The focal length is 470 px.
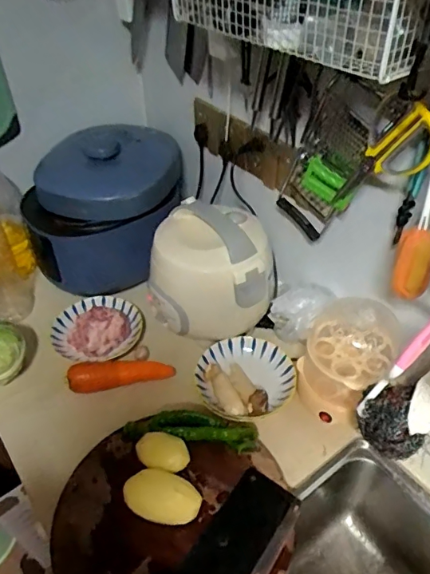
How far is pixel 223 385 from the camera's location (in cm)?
77.9

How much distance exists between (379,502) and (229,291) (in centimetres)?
46.7

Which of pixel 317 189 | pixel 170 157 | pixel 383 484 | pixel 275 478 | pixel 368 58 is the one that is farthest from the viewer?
pixel 170 157

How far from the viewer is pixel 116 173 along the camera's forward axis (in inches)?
36.64

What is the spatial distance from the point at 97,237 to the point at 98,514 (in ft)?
1.590

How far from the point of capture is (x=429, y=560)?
0.783 m

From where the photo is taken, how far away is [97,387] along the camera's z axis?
818 mm

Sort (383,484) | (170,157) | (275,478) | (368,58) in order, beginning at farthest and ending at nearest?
(170,157)
(383,484)
(275,478)
(368,58)

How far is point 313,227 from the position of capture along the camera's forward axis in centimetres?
82.0

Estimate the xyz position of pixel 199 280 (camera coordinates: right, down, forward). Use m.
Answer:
(-0.027, -0.011, 0.788)

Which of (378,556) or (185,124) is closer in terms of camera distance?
(378,556)

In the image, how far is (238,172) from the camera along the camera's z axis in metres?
0.885

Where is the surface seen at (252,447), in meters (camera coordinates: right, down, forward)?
(0.056, 0.238, 0.694)

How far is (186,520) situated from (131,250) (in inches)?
20.06

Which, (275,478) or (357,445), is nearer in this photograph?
(275,478)

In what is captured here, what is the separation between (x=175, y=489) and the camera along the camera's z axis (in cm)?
62.2

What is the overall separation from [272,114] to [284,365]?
0.425 meters

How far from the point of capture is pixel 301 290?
84.5 centimetres

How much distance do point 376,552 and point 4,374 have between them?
2.354 ft

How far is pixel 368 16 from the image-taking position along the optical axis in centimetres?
43.6

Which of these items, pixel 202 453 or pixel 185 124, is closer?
pixel 202 453

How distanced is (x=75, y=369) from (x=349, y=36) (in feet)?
2.107

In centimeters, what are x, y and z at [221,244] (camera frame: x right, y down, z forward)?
(1.1, -7.3, 81.3)
